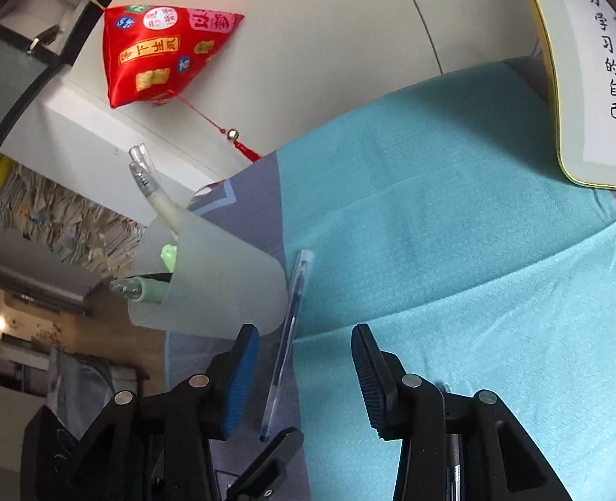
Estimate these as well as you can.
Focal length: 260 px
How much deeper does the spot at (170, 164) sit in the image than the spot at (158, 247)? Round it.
13 inches
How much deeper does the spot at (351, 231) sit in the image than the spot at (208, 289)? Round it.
2 inches
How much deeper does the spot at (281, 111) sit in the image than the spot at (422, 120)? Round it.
10 inches
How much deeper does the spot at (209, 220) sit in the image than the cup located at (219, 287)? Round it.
6 inches
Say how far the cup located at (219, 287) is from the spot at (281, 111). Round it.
16 inches
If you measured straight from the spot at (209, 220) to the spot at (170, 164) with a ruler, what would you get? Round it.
12 inches
